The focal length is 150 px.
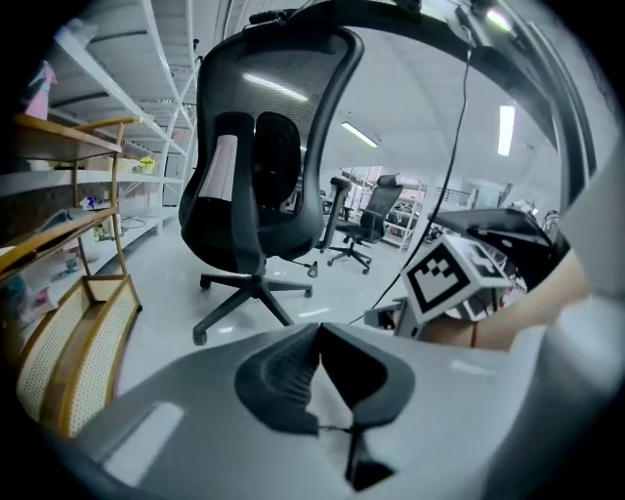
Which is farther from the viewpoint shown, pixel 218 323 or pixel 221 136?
pixel 218 323

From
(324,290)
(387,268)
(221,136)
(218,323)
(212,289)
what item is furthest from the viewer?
(387,268)

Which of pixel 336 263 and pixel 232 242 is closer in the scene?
pixel 232 242

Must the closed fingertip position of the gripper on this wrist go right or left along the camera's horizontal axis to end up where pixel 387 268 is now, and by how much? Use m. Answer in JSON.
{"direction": "right", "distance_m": 0.941}

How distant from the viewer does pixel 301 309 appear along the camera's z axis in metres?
0.790

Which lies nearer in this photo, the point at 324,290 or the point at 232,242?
the point at 232,242

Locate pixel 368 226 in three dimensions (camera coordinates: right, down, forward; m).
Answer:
(0.522, -0.246, 1.400)

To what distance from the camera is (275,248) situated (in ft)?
1.123

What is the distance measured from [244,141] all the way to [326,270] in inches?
48.05

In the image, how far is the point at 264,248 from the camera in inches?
13.08

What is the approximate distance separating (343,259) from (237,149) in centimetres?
163.2

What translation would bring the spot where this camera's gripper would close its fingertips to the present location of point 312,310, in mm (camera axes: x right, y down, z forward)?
(-29, 285, 696)

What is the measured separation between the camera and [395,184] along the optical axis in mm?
1359

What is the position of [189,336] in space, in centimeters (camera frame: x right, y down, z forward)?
(-50.2, 34.2, 43.2)

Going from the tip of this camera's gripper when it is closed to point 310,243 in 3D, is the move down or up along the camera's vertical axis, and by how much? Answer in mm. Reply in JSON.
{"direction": "up", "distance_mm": 73}

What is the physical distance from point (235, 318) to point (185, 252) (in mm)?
846

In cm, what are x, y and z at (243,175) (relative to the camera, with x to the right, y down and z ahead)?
(-15.5, -16.3, 27.9)

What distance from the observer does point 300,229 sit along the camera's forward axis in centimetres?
34.2

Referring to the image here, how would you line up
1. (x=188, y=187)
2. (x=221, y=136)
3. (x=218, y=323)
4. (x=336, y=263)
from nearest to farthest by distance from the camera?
(x=221, y=136) → (x=188, y=187) → (x=218, y=323) → (x=336, y=263)

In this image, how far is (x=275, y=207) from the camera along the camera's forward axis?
333 mm

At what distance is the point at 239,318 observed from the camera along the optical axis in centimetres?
61.5

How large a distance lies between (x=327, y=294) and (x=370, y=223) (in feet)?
2.612

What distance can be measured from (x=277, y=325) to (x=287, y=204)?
56.7 cm

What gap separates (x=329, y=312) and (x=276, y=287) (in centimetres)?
34.2

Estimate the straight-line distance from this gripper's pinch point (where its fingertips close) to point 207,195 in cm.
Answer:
35.7

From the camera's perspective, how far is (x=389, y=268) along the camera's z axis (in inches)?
73.15

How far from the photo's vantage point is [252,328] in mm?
587
